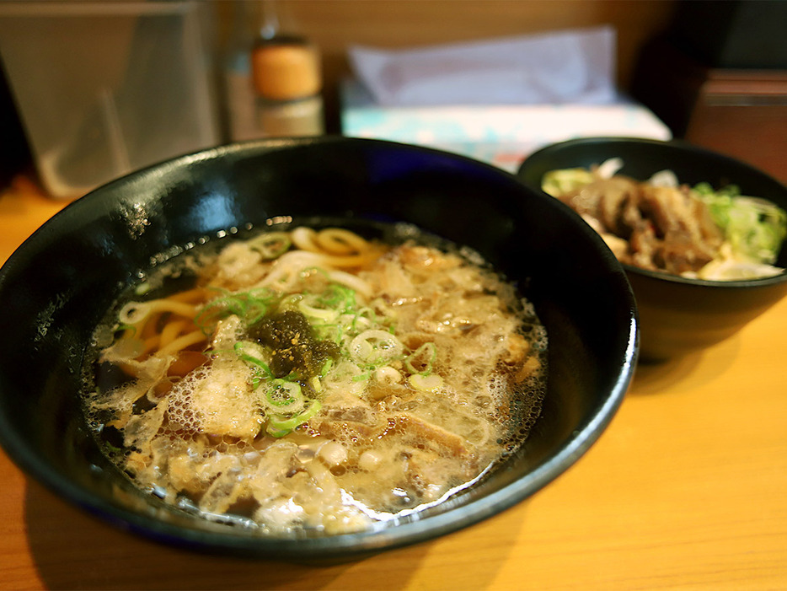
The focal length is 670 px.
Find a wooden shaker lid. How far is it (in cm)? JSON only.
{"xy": [286, 69], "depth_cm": 38.4}
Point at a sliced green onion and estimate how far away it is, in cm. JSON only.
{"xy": [291, 421], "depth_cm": 20.9}
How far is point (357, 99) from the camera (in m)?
0.455
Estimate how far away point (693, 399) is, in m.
0.264
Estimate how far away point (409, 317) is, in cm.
25.5
